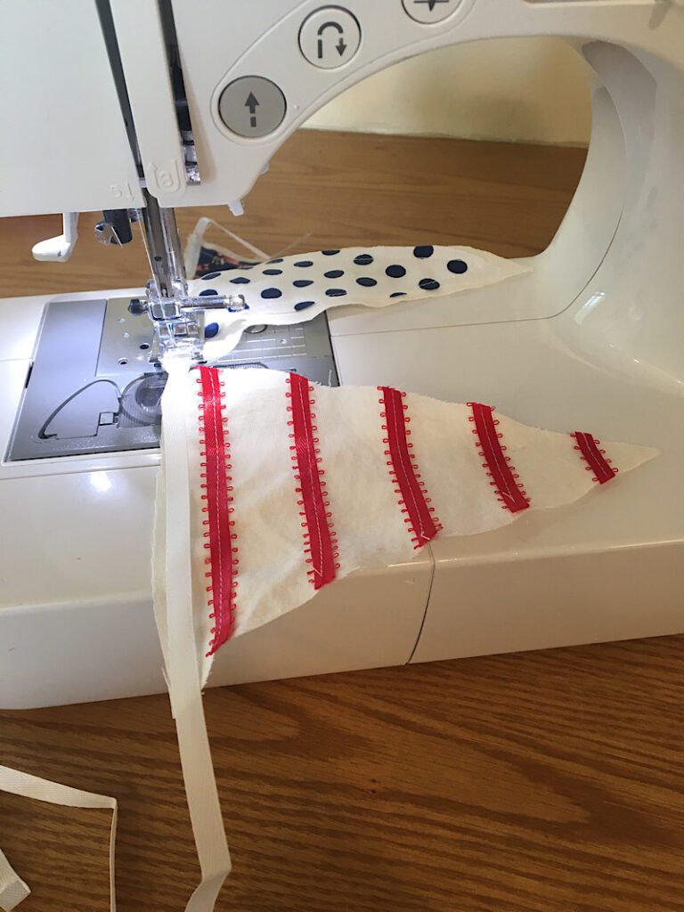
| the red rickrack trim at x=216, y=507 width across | 1 cm. |
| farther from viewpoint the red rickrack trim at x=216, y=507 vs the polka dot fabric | The polka dot fabric. |
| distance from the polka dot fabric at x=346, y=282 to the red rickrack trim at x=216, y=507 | 15 cm. |
